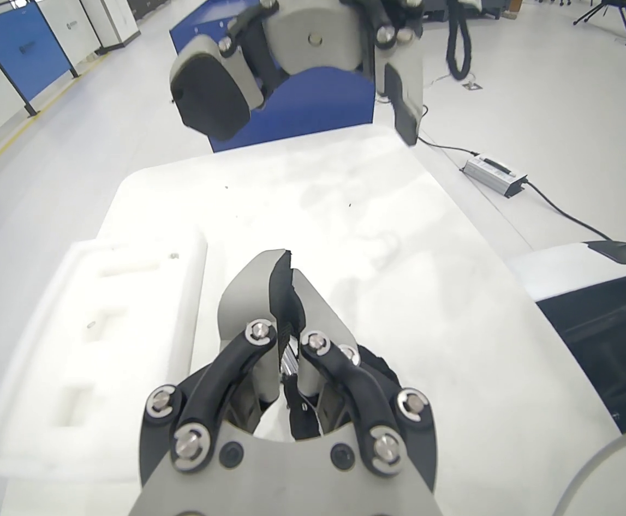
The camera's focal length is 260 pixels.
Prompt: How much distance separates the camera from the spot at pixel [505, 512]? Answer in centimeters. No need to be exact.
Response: I'd say 19 centimeters.

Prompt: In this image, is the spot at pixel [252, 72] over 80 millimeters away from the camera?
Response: Yes.

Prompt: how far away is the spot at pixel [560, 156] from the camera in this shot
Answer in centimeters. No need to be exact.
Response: The spot at pixel [560, 156] sits about 153 centimeters away.

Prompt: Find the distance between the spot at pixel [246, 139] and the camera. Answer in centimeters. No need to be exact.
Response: The depth is 63 centimeters.

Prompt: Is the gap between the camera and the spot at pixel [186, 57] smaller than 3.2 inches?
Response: No.

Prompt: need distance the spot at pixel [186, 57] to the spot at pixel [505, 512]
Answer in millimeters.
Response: I'd say 385 millimeters.

